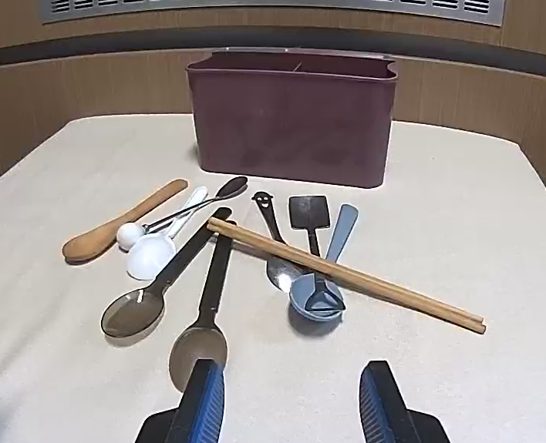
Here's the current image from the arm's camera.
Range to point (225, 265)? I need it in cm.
33.1 centimetres.

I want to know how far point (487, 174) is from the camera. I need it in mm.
455 millimetres.

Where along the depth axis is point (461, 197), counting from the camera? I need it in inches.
16.3 inches.

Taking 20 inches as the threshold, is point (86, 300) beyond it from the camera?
No.

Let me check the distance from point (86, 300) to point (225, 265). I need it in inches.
3.9 inches.

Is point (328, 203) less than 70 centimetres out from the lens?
Yes.

